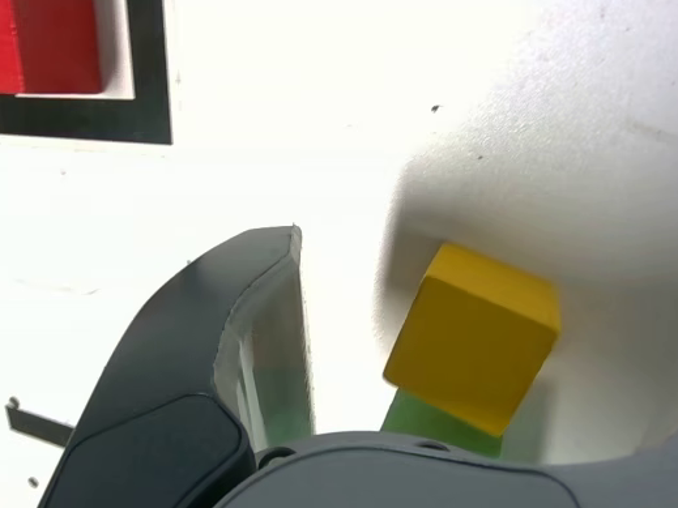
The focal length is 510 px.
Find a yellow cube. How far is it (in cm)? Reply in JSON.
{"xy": [476, 340], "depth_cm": 14.7}
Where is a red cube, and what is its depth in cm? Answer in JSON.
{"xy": [20, 33], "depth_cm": 18.1}
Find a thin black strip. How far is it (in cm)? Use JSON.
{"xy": [139, 120], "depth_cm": 21.7}
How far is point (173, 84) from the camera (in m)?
0.205
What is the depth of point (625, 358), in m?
0.170
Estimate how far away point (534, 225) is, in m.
0.168
